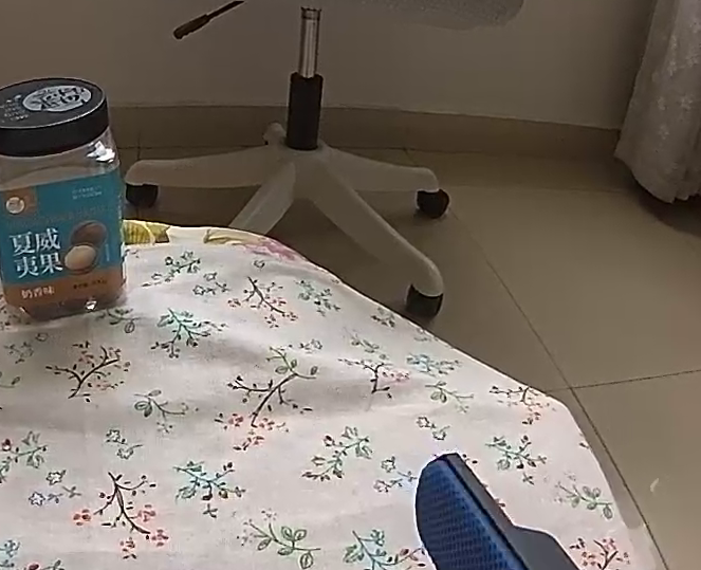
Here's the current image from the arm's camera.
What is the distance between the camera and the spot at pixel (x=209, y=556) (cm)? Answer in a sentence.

The estimated depth of the spot at pixel (x=209, y=556) from the camera is 32.0 cm.

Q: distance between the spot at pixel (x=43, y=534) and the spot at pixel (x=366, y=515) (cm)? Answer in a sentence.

The 3D distance between the spot at pixel (x=43, y=534) and the spot at pixel (x=366, y=515) comes to 18.2 cm.

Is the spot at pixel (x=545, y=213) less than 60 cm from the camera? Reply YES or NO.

NO

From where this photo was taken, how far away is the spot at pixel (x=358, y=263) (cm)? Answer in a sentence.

The estimated depth of the spot at pixel (x=358, y=263) from the camera is 103.4 cm.

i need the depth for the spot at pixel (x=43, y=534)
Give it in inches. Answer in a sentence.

The spot at pixel (x=43, y=534) is at a depth of 12.0 in.

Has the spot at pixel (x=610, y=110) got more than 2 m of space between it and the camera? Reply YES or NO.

NO

